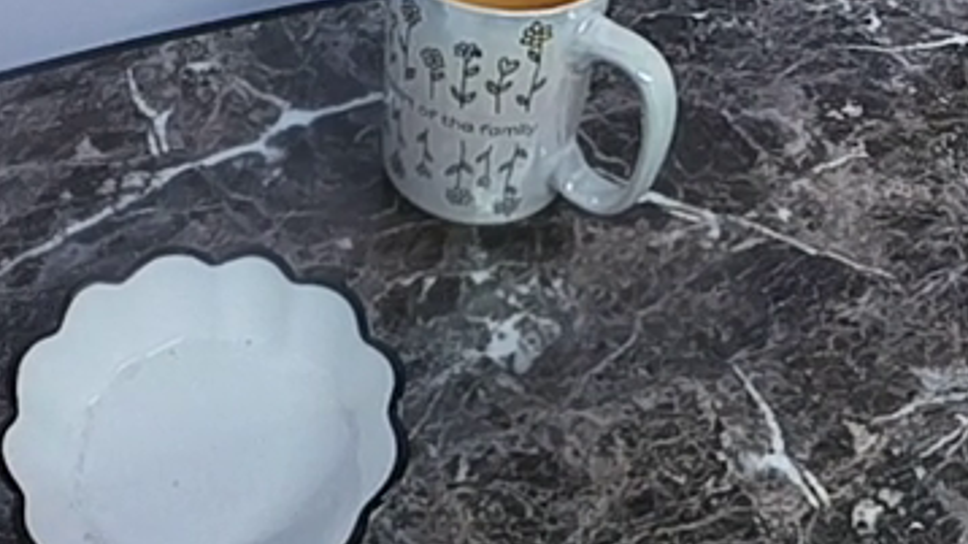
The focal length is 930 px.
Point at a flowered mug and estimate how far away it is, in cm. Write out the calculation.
Position in the image: (461, 117)
Edges: (388, 62), (666, 62)
Span in the image = 666 - 388 = 278 px
Physical span ~ 10.9 cm
Depth = focal length * physical span / span in the image = 930 * 10.9 / 278 = 36.5 cm
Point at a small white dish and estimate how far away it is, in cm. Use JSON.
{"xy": [204, 447], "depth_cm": 30.9}
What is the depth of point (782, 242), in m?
0.43
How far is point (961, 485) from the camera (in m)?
0.35
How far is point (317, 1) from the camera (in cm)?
53.3
